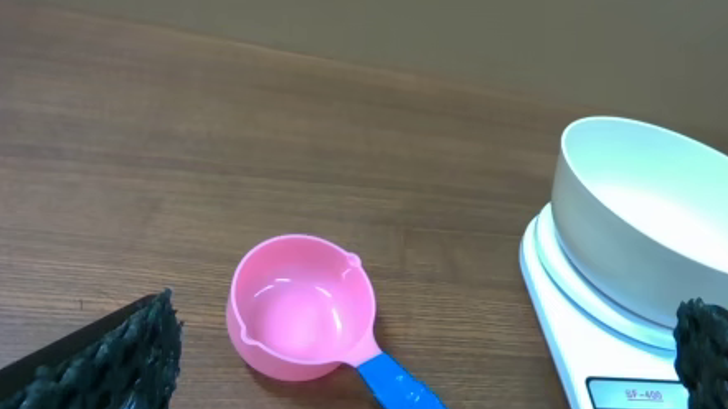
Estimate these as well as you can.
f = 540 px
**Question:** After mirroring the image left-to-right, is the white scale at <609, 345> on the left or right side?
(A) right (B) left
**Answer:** (B)

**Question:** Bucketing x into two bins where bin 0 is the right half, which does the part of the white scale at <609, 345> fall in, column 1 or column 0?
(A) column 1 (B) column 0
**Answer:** (B)

